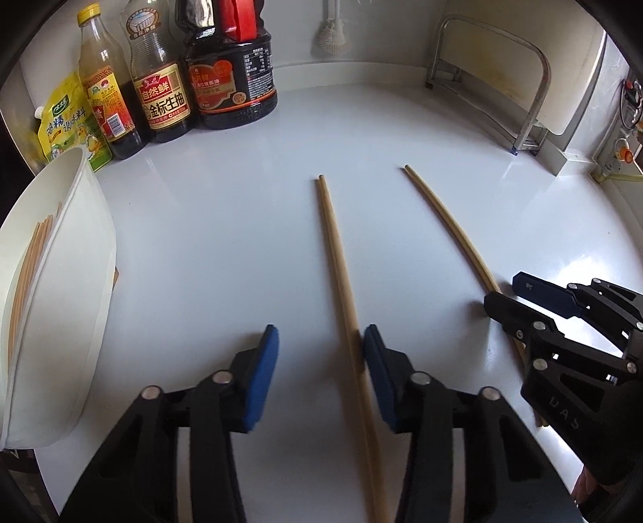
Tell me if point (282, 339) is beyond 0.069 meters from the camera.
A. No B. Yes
B

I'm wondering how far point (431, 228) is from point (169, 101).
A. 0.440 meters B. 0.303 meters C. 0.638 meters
B

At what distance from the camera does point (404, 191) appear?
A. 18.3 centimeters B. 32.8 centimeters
A

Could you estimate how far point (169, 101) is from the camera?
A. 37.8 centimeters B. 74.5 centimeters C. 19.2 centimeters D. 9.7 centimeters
C

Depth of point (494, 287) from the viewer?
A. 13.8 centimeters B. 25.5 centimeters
A

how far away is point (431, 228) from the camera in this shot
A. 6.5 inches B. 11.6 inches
A

